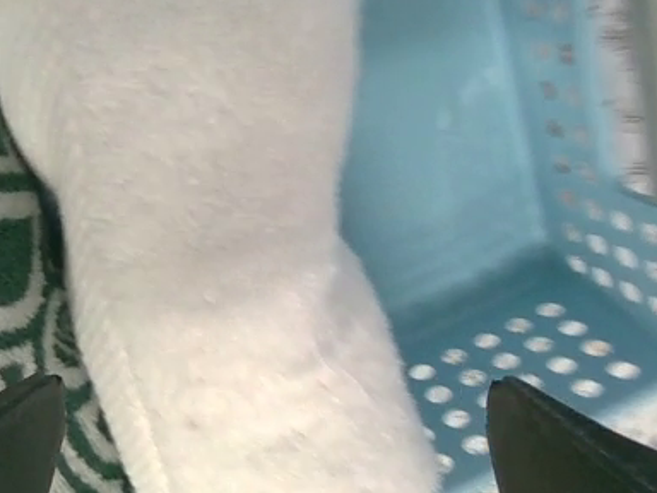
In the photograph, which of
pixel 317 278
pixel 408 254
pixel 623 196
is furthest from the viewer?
pixel 408 254

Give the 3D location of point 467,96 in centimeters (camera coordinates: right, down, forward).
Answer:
(5.3, -5.7, 29.1)

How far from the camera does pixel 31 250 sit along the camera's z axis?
194 millimetres

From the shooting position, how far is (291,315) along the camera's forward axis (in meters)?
0.199

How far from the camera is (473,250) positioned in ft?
1.026

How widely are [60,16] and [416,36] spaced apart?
5.63 inches

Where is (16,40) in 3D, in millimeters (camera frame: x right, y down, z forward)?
(-75, -49, 174)

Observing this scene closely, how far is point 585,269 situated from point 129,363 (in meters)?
0.182

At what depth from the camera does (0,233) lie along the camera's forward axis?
18.7 cm

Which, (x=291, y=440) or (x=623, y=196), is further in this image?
(x=623, y=196)

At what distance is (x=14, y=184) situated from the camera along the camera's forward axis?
0.189 m

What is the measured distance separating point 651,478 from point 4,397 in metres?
0.101

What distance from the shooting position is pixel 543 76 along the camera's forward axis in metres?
0.276

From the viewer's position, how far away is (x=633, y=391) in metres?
0.250

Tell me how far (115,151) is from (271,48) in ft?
0.153

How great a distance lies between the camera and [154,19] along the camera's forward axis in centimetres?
17.8

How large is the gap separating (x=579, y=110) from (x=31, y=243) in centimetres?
18.7

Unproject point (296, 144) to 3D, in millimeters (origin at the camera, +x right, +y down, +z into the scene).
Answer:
(-9, -26, 195)

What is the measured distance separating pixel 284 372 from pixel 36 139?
8.9cm

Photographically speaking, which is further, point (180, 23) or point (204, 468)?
point (204, 468)

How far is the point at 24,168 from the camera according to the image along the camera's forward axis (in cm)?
19.2

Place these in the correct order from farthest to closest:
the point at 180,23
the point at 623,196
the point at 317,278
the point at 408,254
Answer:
the point at 408,254 → the point at 623,196 → the point at 317,278 → the point at 180,23

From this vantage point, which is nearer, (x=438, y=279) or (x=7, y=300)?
(x=7, y=300)
